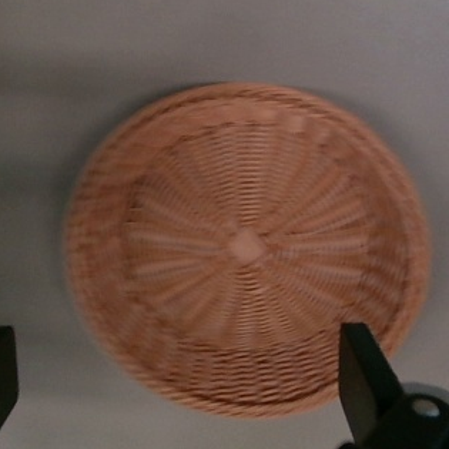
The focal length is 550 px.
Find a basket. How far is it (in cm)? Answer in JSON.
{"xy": [241, 220], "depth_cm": 48.2}
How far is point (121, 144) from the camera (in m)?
0.43
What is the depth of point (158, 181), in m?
0.47
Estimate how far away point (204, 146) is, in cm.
46.6
